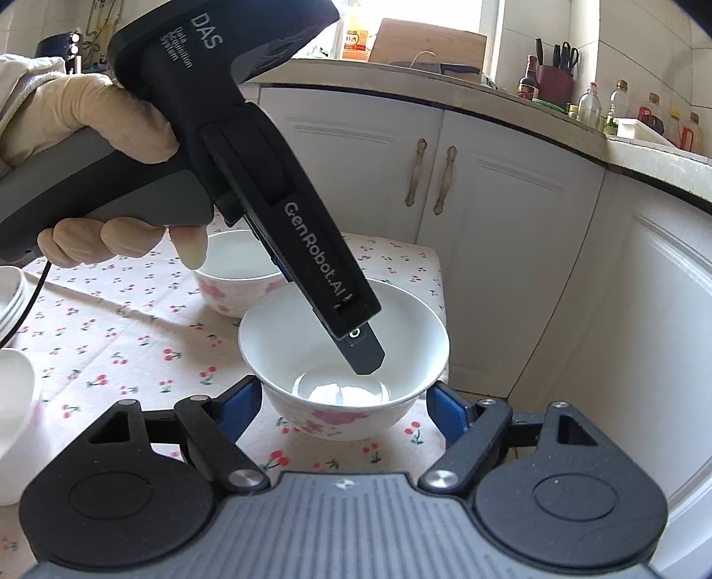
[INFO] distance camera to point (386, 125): 58.0 cm
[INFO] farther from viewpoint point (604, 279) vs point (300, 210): Point (604, 279)
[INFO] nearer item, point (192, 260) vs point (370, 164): Point (192, 260)
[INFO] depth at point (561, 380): 60.0 cm
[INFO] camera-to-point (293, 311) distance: 18.3 cm
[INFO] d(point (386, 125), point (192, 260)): 56.9 cm
